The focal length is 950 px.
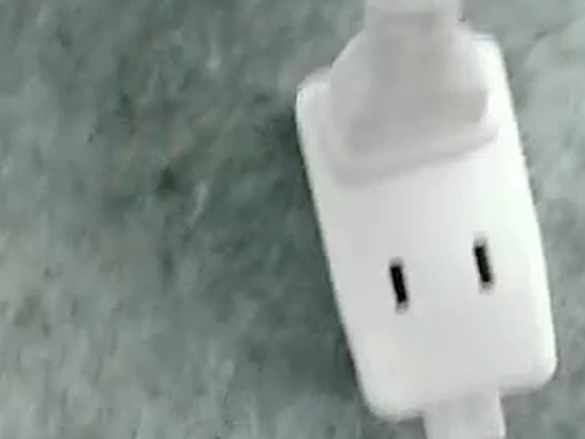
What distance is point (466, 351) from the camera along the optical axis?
5.22 inches

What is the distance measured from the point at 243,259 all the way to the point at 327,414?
0.096 ft

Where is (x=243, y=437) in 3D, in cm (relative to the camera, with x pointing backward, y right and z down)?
(-15.6, -0.8, 3.6)

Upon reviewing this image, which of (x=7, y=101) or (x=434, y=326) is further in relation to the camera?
(x=7, y=101)

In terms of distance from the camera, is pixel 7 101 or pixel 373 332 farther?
pixel 7 101

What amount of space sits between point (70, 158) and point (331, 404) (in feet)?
0.193

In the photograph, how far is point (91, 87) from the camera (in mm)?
156

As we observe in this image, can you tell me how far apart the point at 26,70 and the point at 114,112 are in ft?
0.053

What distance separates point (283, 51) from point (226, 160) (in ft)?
0.063

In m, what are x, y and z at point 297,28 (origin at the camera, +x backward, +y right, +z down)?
(-0.153, 0.001, -0.030)

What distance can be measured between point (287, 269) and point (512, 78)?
0.149ft

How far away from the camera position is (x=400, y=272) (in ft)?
0.433

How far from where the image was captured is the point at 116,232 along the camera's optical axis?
0.157m

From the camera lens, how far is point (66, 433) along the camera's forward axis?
0.521 feet

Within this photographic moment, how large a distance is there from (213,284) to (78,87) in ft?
0.127

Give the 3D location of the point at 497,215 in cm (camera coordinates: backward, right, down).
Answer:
(-12.9, 2.7, 0.0)

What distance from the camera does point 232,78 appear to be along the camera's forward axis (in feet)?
0.506

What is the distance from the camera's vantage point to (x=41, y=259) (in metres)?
0.158

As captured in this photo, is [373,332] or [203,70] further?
[203,70]

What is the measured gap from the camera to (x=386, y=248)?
0.132 meters

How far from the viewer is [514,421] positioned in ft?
0.499
